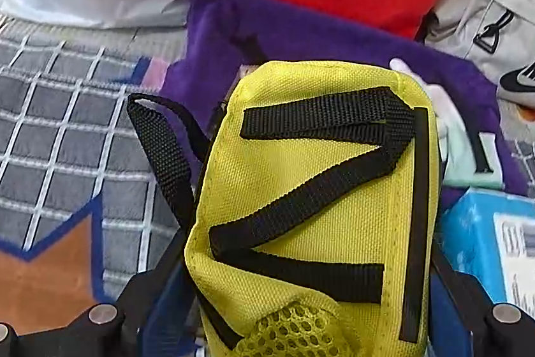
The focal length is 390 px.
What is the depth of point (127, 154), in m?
0.28
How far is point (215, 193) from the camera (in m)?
0.11
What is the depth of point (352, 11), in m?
0.42
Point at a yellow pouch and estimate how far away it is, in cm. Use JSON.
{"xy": [317, 229], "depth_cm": 10.2}
